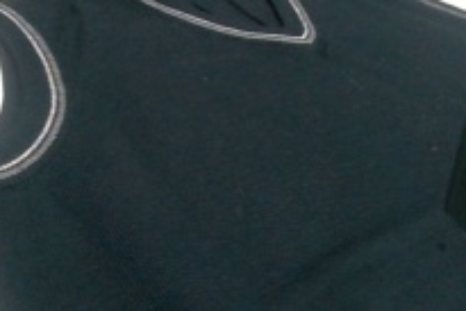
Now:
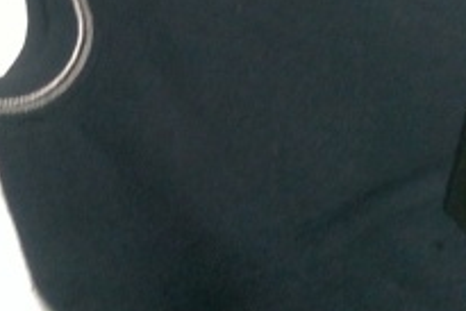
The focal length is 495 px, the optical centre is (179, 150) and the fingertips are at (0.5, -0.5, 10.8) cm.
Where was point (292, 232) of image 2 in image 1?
[255, 293]
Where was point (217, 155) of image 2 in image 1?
[183, 219]
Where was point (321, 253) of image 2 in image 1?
out of view
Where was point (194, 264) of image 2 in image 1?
out of view
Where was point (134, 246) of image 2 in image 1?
out of view
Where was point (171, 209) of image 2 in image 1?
[137, 273]
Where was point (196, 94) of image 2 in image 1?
[164, 161]
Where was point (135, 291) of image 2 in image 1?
out of view
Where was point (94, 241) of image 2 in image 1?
[61, 307]
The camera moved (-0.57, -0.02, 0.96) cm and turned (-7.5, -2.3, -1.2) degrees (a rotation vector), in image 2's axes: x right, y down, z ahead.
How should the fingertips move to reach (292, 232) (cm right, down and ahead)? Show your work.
Match in image 1: (255, 293)
Lens distortion: small
With the camera's turn undone = (255, 293) rotated by (7.5, 2.3, 1.2) degrees = (271, 227)
Disparity in x = 271 - 292 = -21 px
Pixels from centre = 271 - 179 = 92 px
Depth = (focal length * move right - pixels from centre * move ahead) / disparity = (495 * (-0.57) - 92 * 0.96) / (-21) = (-282.15 - 88.32) / (-21) = -370.47 / (-21) = 17.6 cm
Right of the camera = (x - centre x) * depth / focal length = (292 - 179) * 17.6 / 495 = 4.0 cm
Down from the camera = (y - centre y) * depth / focal length = (232 - 150) * 17.6 / 495 = 2.9 cm
From the fingertips = (right, down, depth) - fingertips = (4.0, 2.9, 17.6) - (0.5, -0.5, 10.8) = (3.5, 3.4, 6.8) cm
Between the fingers? no
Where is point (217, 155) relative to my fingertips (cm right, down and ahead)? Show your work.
Match in image 1: (183, 219)
Lens distortion: small
With the camera's turn undone = (183, 219) rotated by (7.5, 2.3, 1.2) degrees = (202, 154)
Disparity in x = 202 - 217 = -15 px
Pixels from centre = 202 - 179 = 23 px
Depth = (focal length * move right - pixels from centre * move ahead) / disparity = (495 * (-0.57) - 23 * 0.96) / (-15) = (-282.15 - 22.08) / (-15) = -304.23 / (-15) = 20.3 cm
Right of the camera = (x - centre x) * depth / focal length = (217 - 179) * 20.3 / 495 = 1.6 cm
Down from the camera = (y - centre y) * depth / focal length = (155 - 150) * 20.3 / 495 = 0.2 cm
From the fingertips = (right, down, depth) - fingertips = (1.6, 0.2, 20.3) - (0.5, -0.5, 10.8) = (1.1, 0.7, 9.5) cm
Between the fingers? no
